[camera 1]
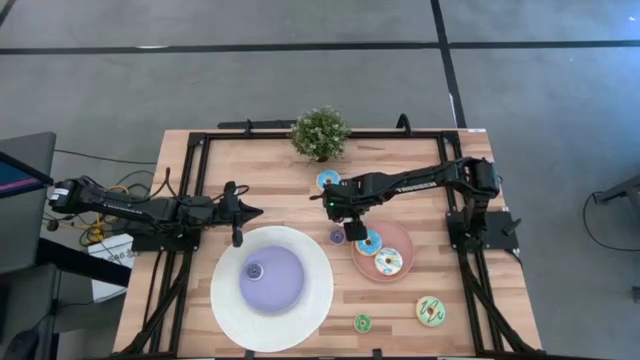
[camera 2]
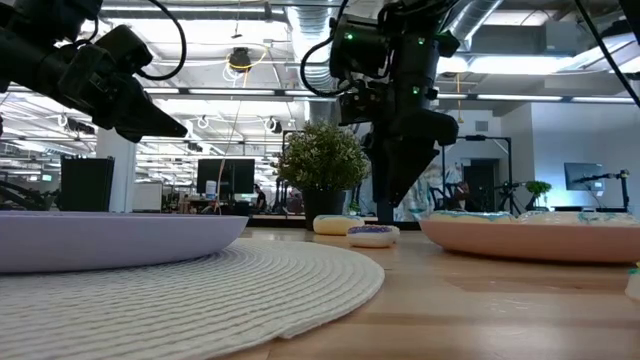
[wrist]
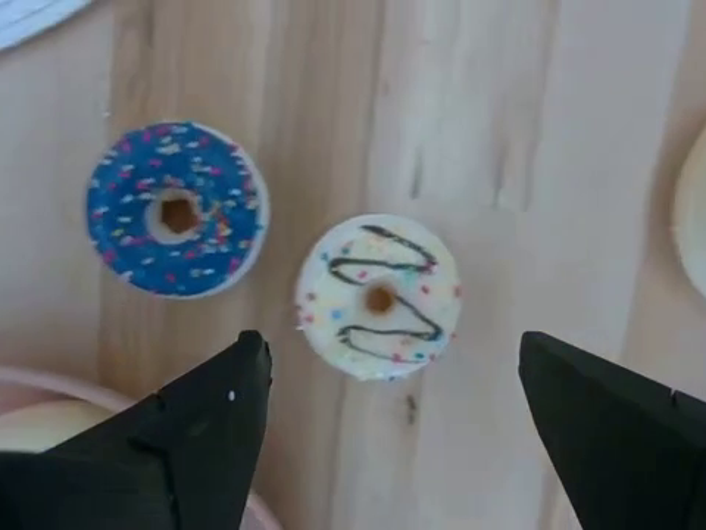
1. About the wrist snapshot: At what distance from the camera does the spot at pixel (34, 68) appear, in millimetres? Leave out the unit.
136
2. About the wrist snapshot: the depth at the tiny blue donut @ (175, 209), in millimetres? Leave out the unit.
129
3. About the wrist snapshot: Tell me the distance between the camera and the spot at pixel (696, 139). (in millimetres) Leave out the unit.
157
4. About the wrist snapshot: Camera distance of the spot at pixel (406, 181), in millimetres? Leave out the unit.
150
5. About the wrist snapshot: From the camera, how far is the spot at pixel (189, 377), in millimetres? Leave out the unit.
82
